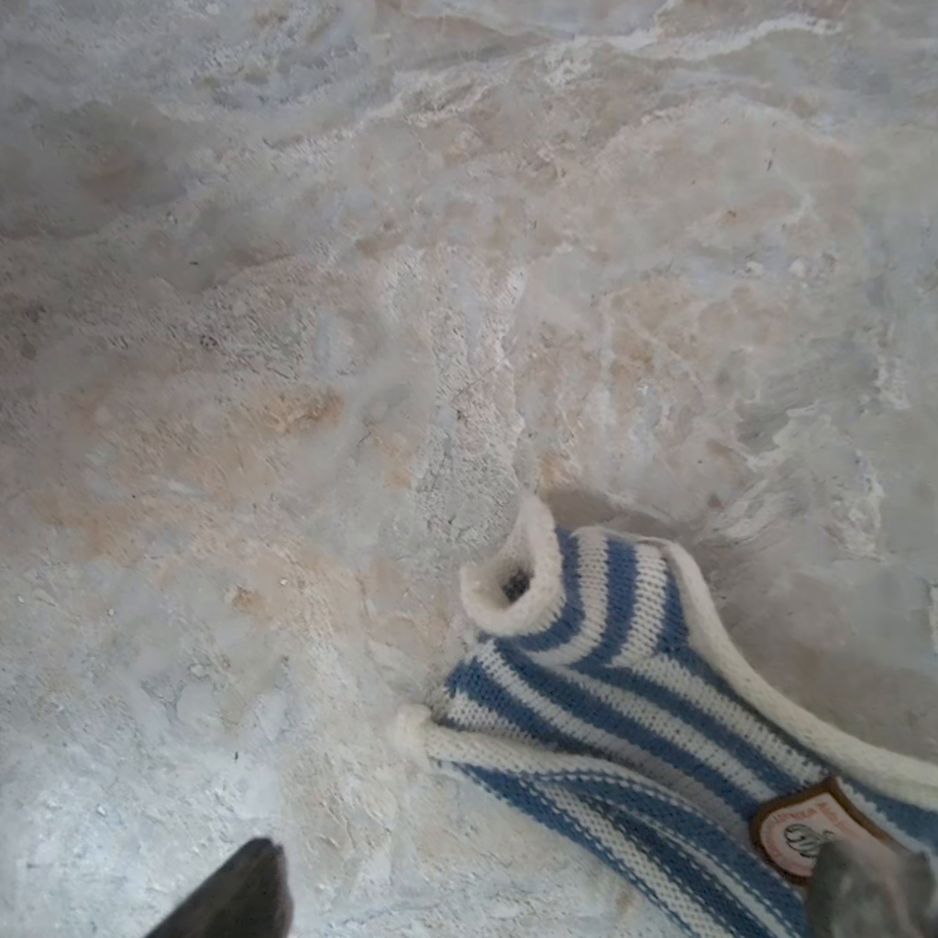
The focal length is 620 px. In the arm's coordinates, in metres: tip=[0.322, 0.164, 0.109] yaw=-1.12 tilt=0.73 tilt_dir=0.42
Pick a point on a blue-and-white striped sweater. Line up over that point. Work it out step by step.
Blue-and-white striped sweater: pixel (612, 720)
Spot straight below the gripper: (519, 794)
Error right in the image ≈ 0.027 m
Error up in the image ≈ 0.019 m
Image right, in the arm's axes = (cos(yaw), sin(yaw)) = (cos(-1.12), sin(-1.12)) = (0.436, -0.900)
Image up, in the arm's axes = (-sin(yaw), cos(yaw)) = (0.900, 0.436)
Move = error right × image right + error up × image up = 0.027 × (0.436, -0.900) + 0.019 × (0.900, 0.436) = (0.029, -0.016) m
Goal = tip + move = (0.322, 0.164) + (0.029, -0.016) = (0.351, 0.148) m
Distance to move = √(0.029² + (-0.016)²) = 0.033 m
Already lined up (within 0.02 m)? 0.033 ≥ 0.02, so no
